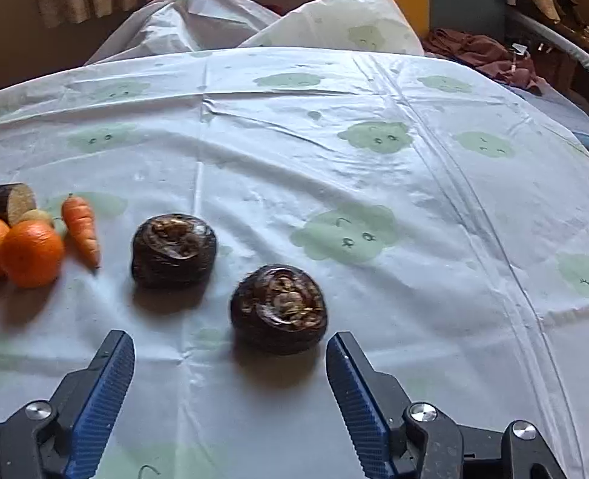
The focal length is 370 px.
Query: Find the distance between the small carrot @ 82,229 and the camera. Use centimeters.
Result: 19.7 centimeters.
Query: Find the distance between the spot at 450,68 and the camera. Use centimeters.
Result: 42.6 centimeters.
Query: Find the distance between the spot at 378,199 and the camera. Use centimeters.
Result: 24.4 centimeters.
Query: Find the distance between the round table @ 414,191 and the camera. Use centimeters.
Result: 25.2 centimeters.
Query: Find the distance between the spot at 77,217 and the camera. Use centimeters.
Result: 20.0 centimeters.
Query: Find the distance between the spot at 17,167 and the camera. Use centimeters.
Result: 25.9 centimeters.
